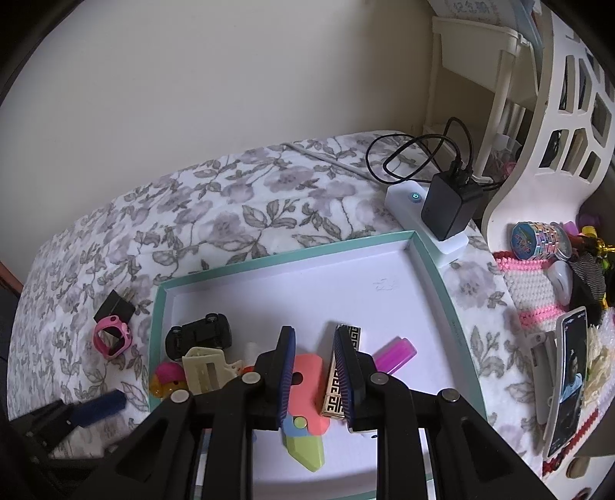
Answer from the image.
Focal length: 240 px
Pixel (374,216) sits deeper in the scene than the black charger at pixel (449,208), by 9.8 centimetres.
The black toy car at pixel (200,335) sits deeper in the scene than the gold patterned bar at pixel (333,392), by 4.0 centimetres.
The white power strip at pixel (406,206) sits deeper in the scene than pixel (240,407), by 19.6 centimetres.
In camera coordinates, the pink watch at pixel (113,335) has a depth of 21.7 centimetres.
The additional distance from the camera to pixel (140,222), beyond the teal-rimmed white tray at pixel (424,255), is 12.3 centimetres.
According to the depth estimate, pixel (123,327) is 21.4 centimetres from the camera.
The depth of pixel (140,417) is 17.7 centimetres.
